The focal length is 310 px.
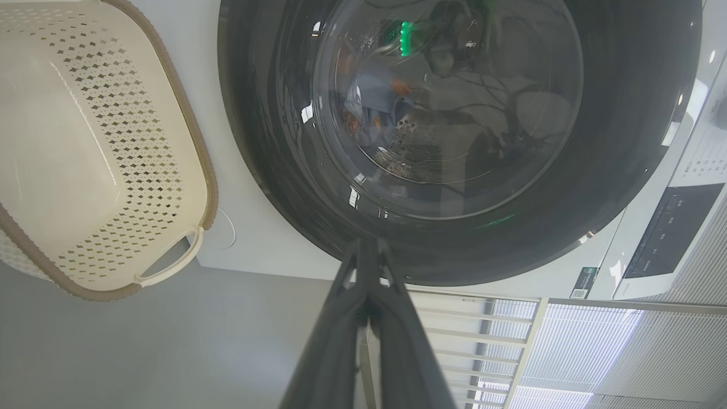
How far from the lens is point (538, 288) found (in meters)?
0.43

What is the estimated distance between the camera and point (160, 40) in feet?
1.11

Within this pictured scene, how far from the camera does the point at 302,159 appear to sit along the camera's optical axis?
1.188ft

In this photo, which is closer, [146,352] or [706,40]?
[706,40]

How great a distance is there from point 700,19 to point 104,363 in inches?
29.45

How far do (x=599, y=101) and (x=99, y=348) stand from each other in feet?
2.18

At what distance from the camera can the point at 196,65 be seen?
358 millimetres

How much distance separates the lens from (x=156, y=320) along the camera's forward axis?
0.50 m

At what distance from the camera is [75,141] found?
1.242 ft

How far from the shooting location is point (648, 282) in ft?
1.31

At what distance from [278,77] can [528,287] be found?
43.2 centimetres

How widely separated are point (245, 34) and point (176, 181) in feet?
0.77

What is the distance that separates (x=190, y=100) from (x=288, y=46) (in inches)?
6.60

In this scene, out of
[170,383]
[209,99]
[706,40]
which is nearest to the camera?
[706,40]

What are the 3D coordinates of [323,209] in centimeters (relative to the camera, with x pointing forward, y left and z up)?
(38.3, 4.9, -0.6)

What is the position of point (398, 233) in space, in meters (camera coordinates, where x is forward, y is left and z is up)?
(0.390, -0.045, -0.038)

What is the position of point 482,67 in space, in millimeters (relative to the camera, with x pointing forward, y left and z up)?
(324, -131, 151)

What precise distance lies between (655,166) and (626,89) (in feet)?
0.27

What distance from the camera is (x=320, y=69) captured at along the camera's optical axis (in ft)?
1.13

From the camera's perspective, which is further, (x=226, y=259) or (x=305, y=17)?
(x=226, y=259)

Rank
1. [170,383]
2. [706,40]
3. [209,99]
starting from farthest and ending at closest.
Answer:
1. [170,383]
2. [209,99]
3. [706,40]

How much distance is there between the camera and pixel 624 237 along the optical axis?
14.20 inches

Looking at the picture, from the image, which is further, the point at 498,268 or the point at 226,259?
the point at 226,259
